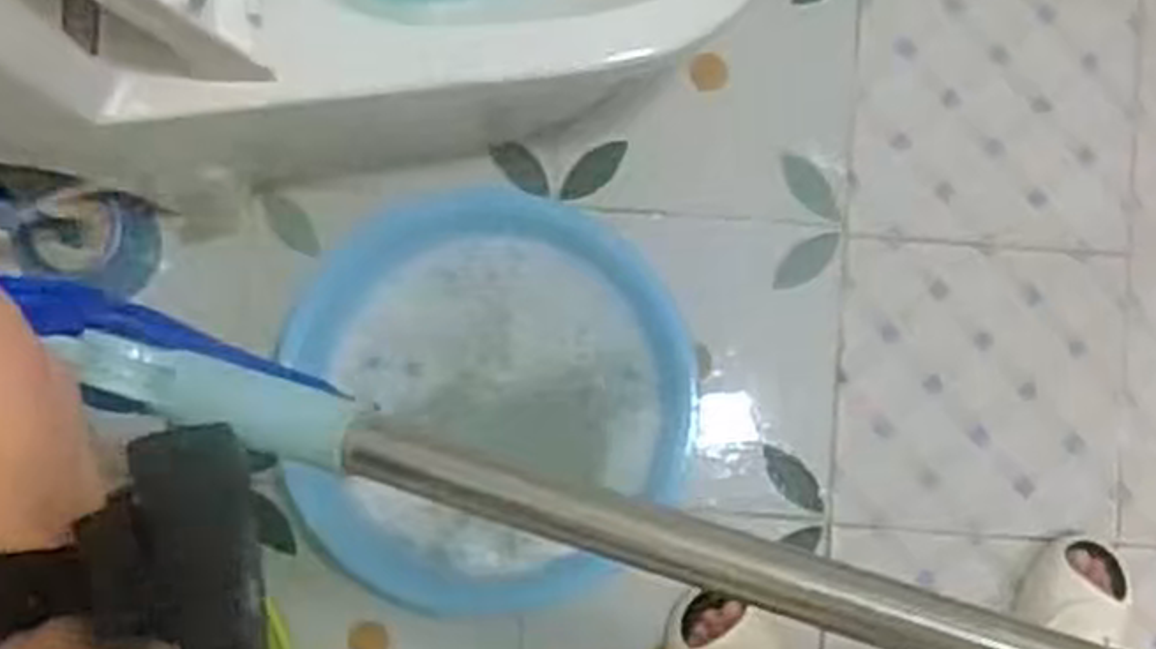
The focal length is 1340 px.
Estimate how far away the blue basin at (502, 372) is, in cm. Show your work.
Opposite edges: (480, 189), (480, 615)
Actual size ≈ 40.5 cm
Size in pixels = 615 - 189 = 426 px
Distance = focal length * actual size / size in pixels = 1340 * 40.5 / 426 = 127.4 cm
